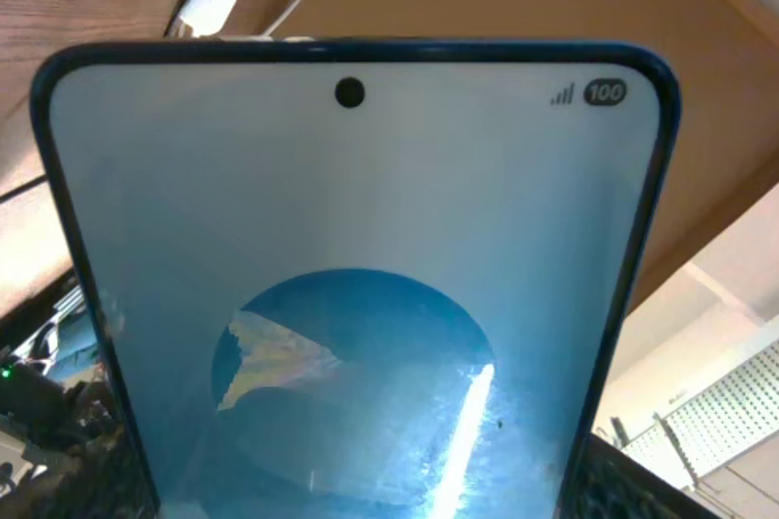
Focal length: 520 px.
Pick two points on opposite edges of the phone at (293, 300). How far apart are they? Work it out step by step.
Actual size: about 7.7 cm
Edge pixels: (88, 300), (625, 300)
Size in pixels = 625 - 88 = 537 px
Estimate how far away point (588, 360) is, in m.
0.078
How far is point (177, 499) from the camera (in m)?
0.092
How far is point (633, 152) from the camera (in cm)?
6.3
